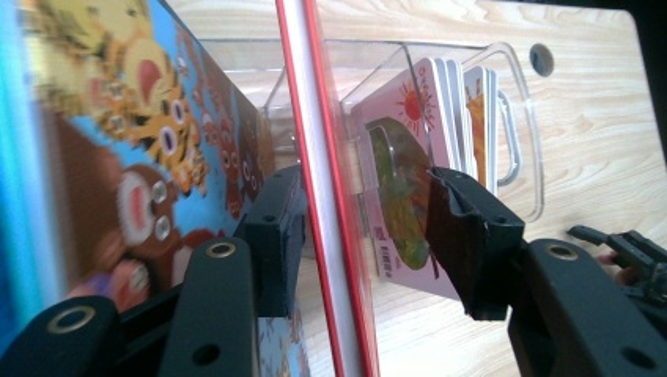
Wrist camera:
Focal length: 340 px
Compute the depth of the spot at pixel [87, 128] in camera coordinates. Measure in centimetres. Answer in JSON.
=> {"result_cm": 7.2}
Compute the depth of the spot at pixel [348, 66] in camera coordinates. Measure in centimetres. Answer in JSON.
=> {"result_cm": 26.1}
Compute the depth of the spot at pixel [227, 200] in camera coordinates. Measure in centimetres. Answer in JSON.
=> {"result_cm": 15.4}
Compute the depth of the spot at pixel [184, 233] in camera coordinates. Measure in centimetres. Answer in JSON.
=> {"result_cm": 10.6}
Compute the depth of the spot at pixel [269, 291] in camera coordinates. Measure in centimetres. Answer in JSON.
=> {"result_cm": 8.0}
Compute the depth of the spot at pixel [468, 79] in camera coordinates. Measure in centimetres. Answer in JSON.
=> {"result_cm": 26.5}
